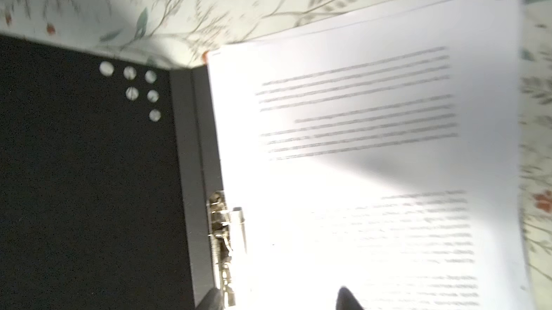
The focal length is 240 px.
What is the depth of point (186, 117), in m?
0.21
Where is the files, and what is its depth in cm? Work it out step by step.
Pixel: (375, 135)
Opposite edges: (227, 202), (518, 180)
Size in the image = √((518 - 227)² + (202 - 180)²) = 292 px
True size ≈ 21.5 cm
Distance from the camera = focal length · true size / size in the image = 240 · 21.5 / 292 = 17.7 cm
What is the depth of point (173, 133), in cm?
21.1
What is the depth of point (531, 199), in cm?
16.3
